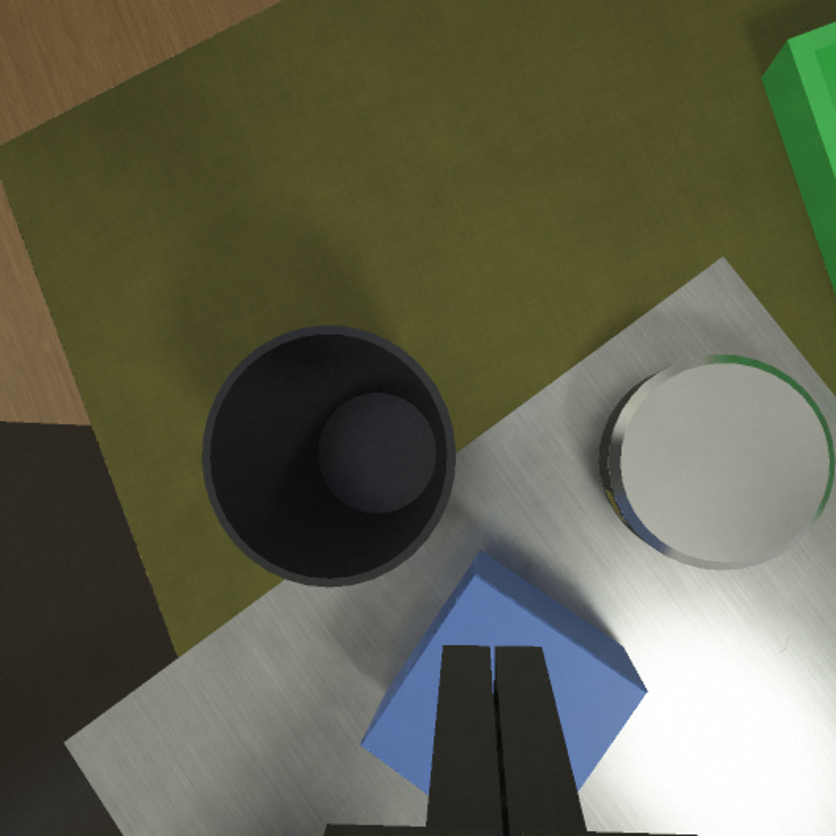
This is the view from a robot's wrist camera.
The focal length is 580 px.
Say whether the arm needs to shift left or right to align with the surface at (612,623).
Right

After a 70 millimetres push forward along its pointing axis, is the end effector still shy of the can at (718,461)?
Yep

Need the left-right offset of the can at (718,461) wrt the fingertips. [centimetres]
9.1 centimetres to the right

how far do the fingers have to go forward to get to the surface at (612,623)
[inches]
Approximately 5.5 inches

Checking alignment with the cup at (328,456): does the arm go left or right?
Left

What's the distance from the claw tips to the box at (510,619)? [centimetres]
Approximately 10.2 centimetres

